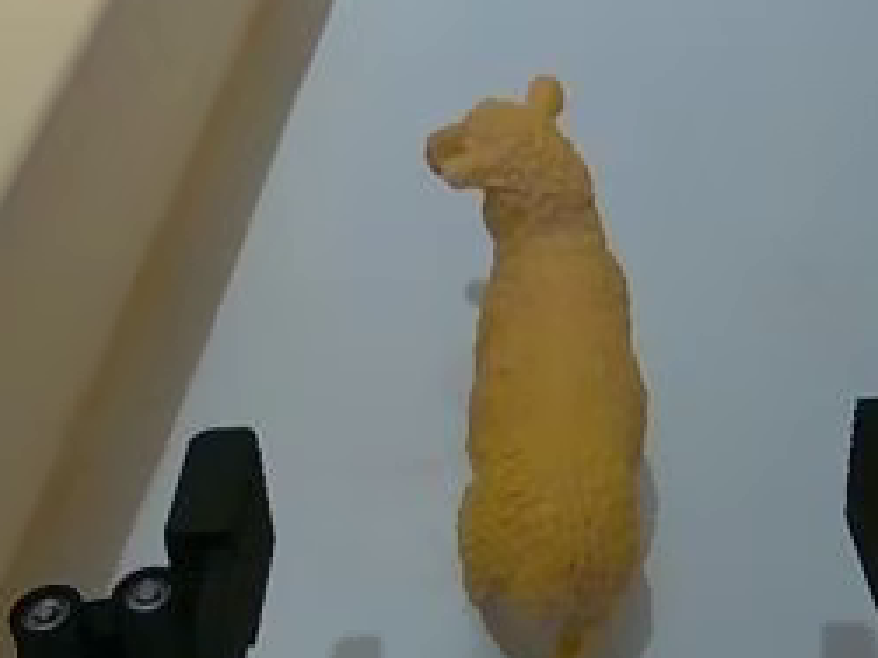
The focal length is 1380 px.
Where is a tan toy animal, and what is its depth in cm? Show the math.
Location: (554, 418)
Edge pixels: (469, 403), (640, 389)
Apparent size = sqrt((640 - 469)**2 + (403 - 389)**2) = 172 px
Real size ~ 2.7 cm
Distance = focal length * real size / apparent size = 1380 * 2.7 / 172 = 21.7 cm
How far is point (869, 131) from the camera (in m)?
0.32
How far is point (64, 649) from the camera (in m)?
0.14
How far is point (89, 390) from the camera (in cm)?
25.5
